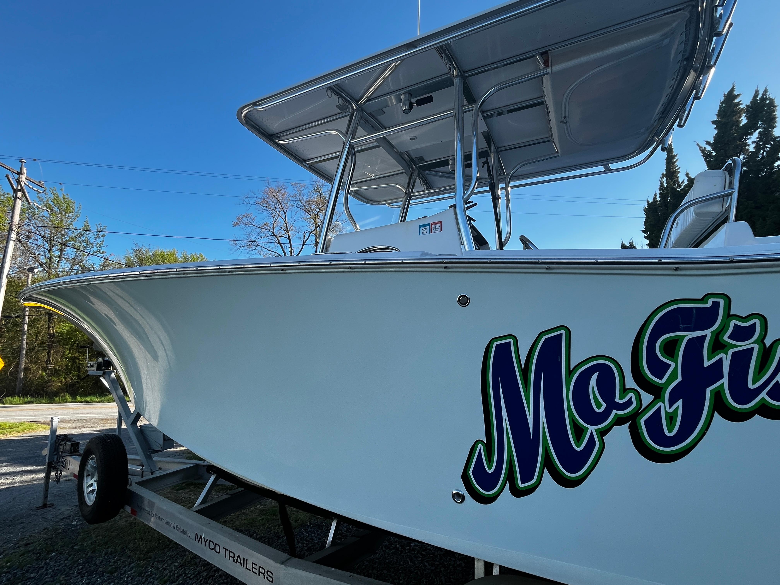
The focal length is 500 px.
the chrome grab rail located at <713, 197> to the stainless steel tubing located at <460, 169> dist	5 feet
